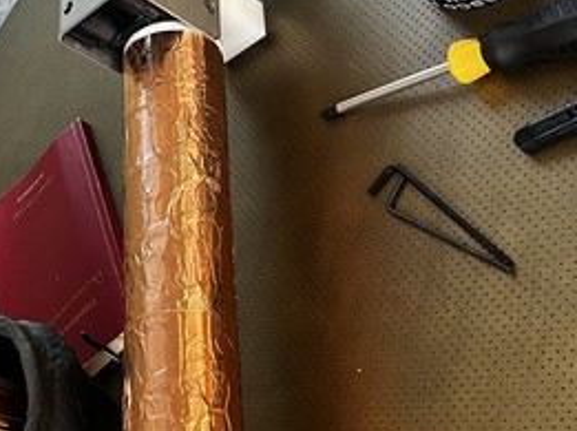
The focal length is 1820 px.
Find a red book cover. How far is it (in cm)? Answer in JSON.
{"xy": [58, 246], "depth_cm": 122.7}
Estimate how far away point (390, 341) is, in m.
1.013
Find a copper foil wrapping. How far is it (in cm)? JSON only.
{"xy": [182, 330], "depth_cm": 99.8}
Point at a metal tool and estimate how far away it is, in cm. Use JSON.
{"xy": [445, 208], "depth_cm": 100.9}
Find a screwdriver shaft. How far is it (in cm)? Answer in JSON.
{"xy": [385, 89], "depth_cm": 105.4}
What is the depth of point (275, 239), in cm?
110.0
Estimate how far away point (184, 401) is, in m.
0.983
